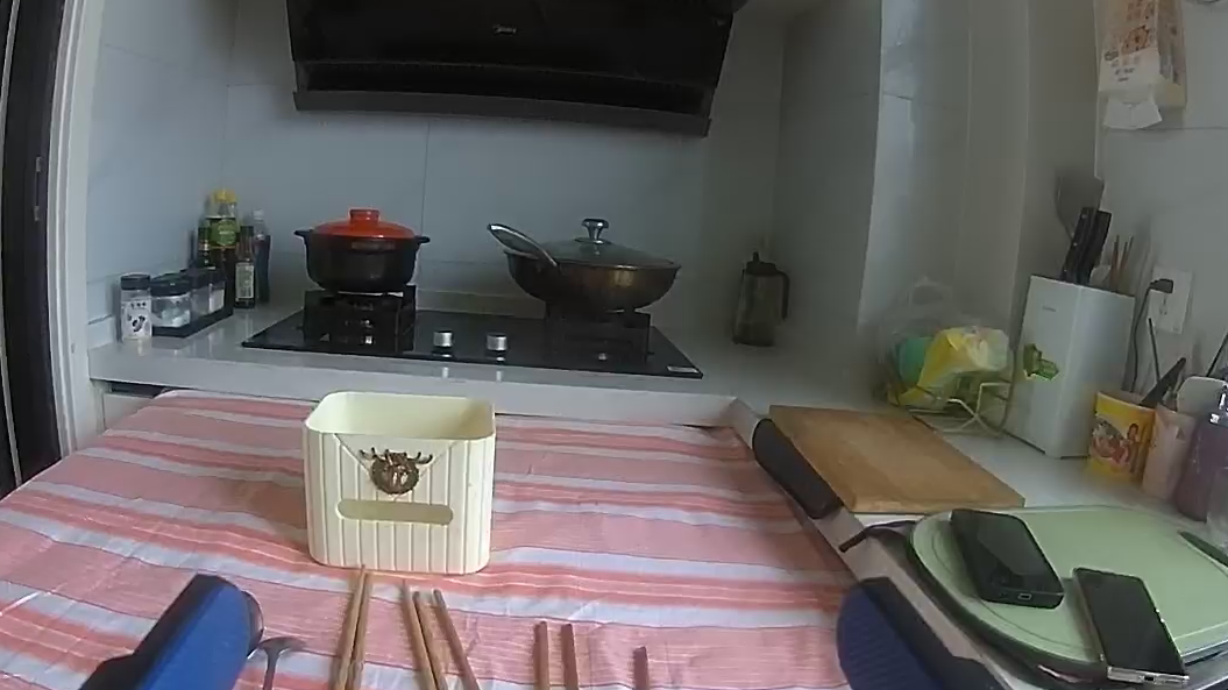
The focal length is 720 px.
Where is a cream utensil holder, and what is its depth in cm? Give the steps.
Position in the image: (399, 474)
Edges: (305, 479), (492, 486)
Apparent span = sqrt((492 - 305)^2 + (486 - 479)^2) = 187 px
Physical span: about 15.8 cm
Distance = focal length * physical span / apparent span = 720 * 15.8 / 187 = 60.8 cm
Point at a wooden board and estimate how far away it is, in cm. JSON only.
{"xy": [885, 463], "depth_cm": 72.8}
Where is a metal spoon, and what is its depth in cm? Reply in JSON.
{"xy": [276, 647], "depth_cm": 46.5}
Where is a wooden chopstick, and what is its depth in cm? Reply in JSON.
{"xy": [458, 652], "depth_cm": 49.0}
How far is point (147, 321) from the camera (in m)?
1.070
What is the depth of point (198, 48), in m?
1.260
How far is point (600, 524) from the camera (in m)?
0.715
